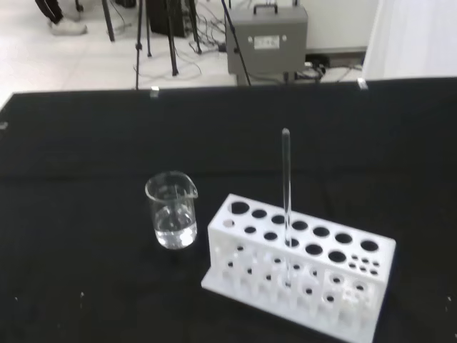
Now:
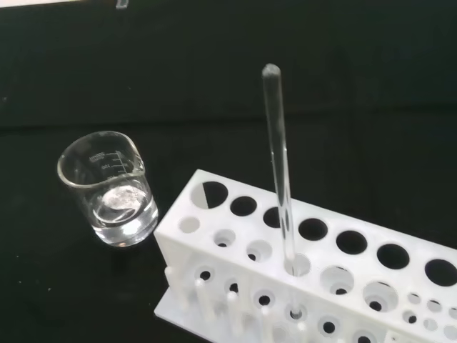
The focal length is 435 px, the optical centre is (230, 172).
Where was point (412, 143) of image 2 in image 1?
[359, 190]
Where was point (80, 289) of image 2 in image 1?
[150, 272]
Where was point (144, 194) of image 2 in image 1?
[191, 214]
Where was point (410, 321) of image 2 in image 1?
[353, 268]
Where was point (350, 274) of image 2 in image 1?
[320, 247]
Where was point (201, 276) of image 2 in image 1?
[227, 265]
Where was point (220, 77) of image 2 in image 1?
[230, 146]
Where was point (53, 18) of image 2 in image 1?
[104, 103]
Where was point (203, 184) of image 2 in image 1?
[233, 203]
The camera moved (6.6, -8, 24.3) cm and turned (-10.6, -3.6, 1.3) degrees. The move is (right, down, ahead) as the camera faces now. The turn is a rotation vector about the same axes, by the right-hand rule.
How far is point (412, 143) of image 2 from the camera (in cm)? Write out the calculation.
In image 1: (359, 190)
Lens distortion: small
With the camera's turn undone = (359, 190) rotated by (10.6, 3.6, -1.3) degrees = (390, 105)
Disparity in y = 105 - 143 = -38 px
Pixels from centre = 105 - 172 = -67 px
Depth = (focal length * move down - pixels from centre * move ahead) / disparity = (435 * (-8) - (-67) * 24.3) / (-38) = (-3480 - (-1628.1)) / (-38) = -1851.9 / (-38) = 48.7 cm
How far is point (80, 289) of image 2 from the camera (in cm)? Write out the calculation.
In image 1: (150, 272)
Lens distortion: small
With the camera's turn undone = (150, 272) rotated by (10.6, 3.6, -1.3) degrees = (181, 191)
Disparity in x = 181 - 80 = 101 px
Pixels from centre = 181 - 230 = -49 px
Depth = (focal length * move right - pixels from centre * move ahead) / disparity = (435 * 6.6 - (-49) * 24.3) / 101 = (2871 - (-1190.7)) / 101 = 4061.7 / 101 = 40.2 cm
